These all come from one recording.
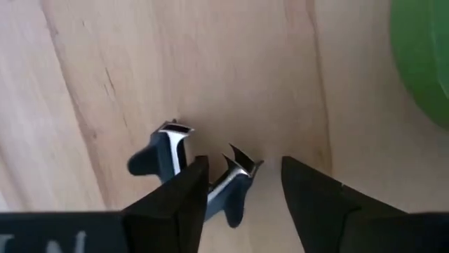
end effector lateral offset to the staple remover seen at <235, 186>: left by 0.2 inches
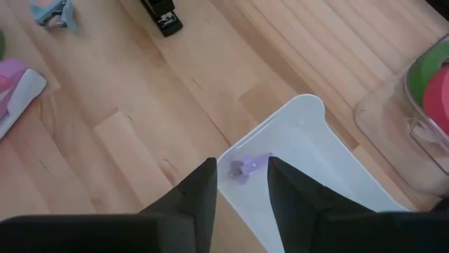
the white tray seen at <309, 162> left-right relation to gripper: right
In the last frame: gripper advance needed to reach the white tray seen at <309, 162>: 6.6 inches
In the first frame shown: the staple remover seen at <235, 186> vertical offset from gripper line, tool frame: down by 0.2 inches
